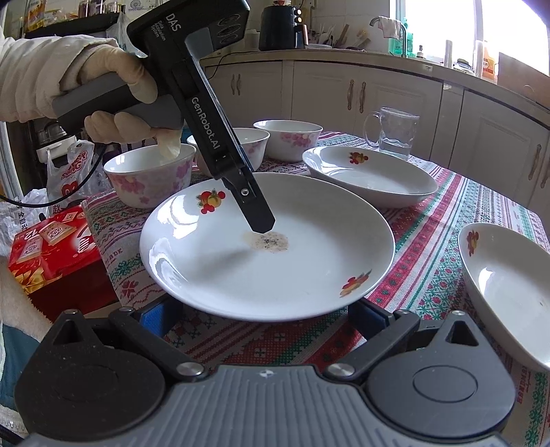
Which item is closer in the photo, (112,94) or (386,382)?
(386,382)

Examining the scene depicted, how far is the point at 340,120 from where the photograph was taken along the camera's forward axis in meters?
1.060

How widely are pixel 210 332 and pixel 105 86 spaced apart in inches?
7.85

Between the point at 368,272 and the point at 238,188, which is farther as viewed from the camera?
the point at 238,188

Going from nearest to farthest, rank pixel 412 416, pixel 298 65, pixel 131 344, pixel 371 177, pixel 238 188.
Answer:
pixel 412 416 < pixel 131 344 < pixel 238 188 < pixel 371 177 < pixel 298 65

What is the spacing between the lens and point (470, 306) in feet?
0.475

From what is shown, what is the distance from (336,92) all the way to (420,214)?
3.227 ft

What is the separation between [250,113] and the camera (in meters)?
1.457

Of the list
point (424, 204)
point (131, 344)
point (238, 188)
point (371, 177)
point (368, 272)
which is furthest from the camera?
point (371, 177)

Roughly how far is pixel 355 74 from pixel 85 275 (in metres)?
1.163

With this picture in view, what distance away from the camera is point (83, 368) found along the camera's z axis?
46mm

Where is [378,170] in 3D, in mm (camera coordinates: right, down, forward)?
(171, -100, 355)

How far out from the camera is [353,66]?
880 mm

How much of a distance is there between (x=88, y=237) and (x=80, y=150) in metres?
0.772

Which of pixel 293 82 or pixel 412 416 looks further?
pixel 293 82

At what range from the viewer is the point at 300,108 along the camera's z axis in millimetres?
1185

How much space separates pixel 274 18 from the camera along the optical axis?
101.6cm

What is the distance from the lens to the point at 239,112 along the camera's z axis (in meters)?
1.523

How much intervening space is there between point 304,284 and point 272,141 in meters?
0.265

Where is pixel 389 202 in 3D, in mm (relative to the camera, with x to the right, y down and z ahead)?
(126, -34, 240)

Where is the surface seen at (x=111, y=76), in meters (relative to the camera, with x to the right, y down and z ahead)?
(-0.123, -0.127, 0.146)

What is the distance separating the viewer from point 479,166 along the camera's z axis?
26.66 inches

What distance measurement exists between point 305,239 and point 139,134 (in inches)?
6.13
